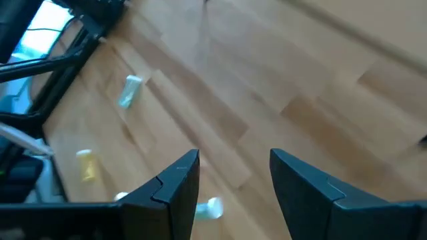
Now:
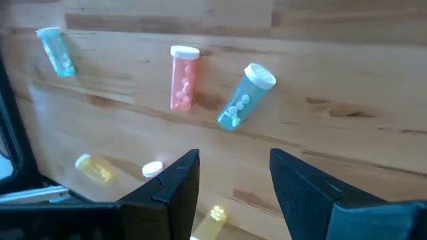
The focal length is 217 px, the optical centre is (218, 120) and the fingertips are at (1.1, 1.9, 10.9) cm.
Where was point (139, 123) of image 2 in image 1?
[138, 165]
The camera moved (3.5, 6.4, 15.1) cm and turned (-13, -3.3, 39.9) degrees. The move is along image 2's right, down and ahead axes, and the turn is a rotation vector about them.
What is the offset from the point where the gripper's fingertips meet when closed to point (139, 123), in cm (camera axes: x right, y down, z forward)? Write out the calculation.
Same point in image 1: (138, 165)
Lens distortion: small
Without the rotation = (138, 165) rotated by (13, 3.3, -39.9) degrees = (183, 153)
Disparity in x = 183 − 139 = 44 px
Pixels from centre = 183 − 218 = -35 px
Depth = (focal length × move right − pixels from centre × move ahead) ÷ disparity = (217 × 3.5 − (-35) × 15.1) ÷ 44 = (759.5 − (-528.5)) ÷ 44 = 1288 ÷ 44 = 29.3 cm
Right of the camera = (x − centre x) × depth ÷ focal length = (139 − 218) × 29.3 ÷ 217 = -10.7 cm
Down from the camera = (y − centre y) × depth ÷ focal length = (123 − 120) × 29.3 ÷ 217 = 0.4 cm
From the fingertips = (right, down, depth) − fingertips = (-10.7, 0.4, 29.3) − (1.1, 1.9, 10.9) = (-11.8, -1.5, 18.4) cm
Between the fingers? no
